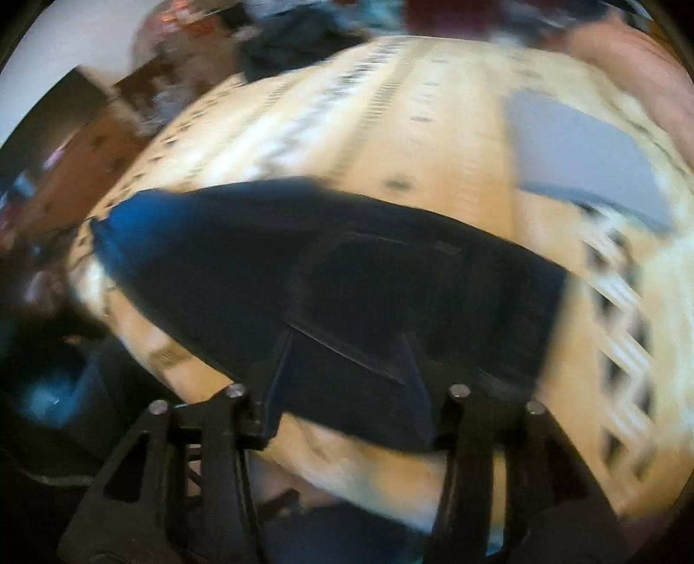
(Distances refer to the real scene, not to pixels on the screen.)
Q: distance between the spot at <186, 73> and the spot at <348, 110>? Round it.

About 1.72 m.

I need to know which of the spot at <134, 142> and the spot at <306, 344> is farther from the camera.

The spot at <134, 142>.

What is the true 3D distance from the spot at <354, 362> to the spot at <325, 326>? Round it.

About 0.04 m.

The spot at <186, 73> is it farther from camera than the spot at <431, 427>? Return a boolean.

True

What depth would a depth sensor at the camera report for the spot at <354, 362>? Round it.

About 0.20 m.

